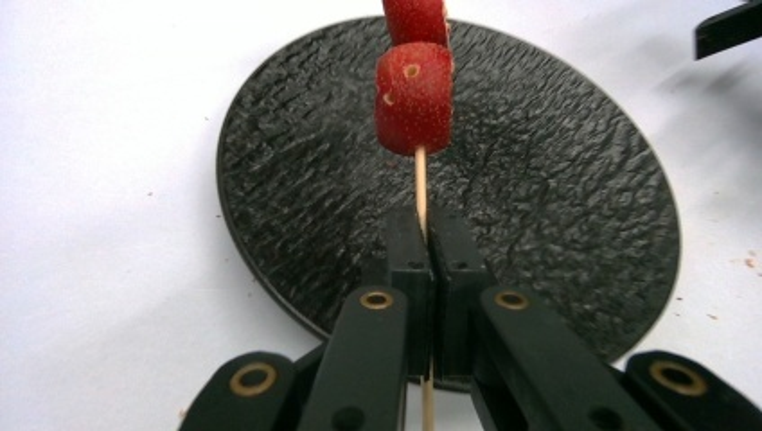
Along its longest axis, the red fruit chunk at (414, 67) measures 2.9cm.
